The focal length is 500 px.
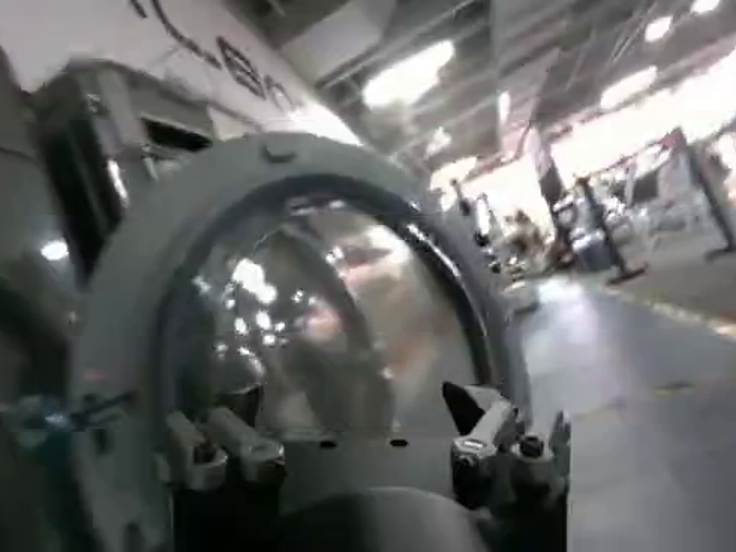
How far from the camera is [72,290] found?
43.1 cm

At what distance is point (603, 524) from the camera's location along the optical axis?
0.744m

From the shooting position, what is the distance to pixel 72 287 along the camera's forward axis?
43.2cm

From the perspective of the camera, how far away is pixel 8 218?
1.299ft

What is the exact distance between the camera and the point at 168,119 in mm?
694

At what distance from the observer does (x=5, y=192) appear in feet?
1.331

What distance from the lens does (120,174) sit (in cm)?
58.1

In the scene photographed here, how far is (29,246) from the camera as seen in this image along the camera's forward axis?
0.405 meters

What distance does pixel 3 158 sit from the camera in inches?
16.50
